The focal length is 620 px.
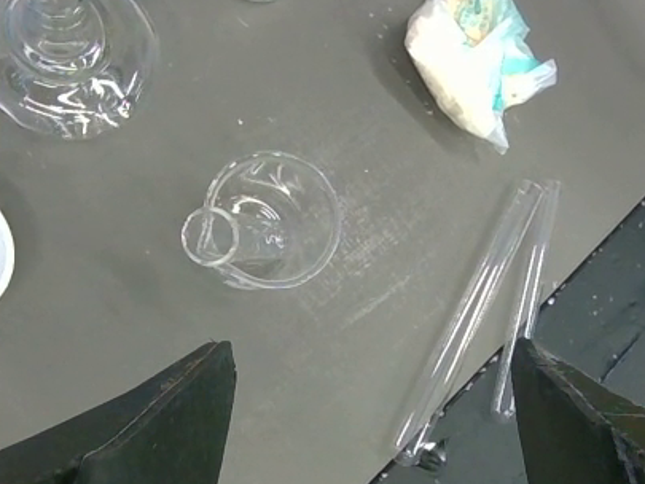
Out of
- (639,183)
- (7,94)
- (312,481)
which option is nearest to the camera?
(7,94)

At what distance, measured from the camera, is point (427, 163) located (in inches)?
14.26

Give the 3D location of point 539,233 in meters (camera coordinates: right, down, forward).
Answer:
(0.135, -0.005, 0.379)

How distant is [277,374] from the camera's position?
0.322 meters

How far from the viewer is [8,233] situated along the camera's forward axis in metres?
0.273

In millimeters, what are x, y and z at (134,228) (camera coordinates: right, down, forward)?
(-91, -6, 311)

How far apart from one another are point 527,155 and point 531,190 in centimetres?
2.2

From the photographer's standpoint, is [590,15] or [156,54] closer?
[156,54]

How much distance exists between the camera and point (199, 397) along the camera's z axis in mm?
122

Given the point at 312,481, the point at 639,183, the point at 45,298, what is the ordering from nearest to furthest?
the point at 45,298, the point at 312,481, the point at 639,183

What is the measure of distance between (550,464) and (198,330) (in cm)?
22.7

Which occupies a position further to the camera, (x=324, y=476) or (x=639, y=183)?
(x=639, y=183)

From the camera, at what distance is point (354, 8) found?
360mm

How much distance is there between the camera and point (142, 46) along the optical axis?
0.272 meters

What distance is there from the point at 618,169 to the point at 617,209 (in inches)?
1.07

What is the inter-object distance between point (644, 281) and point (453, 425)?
16.8 centimetres

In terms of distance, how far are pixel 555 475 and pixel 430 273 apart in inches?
9.79

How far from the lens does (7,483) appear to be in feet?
0.224

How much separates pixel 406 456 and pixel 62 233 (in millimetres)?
211

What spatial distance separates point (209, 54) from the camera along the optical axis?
33.2cm

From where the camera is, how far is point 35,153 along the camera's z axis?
302 mm

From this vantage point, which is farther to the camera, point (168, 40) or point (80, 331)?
point (168, 40)

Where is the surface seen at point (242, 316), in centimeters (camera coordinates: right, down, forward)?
(-4.0, 3.8, 32.0)
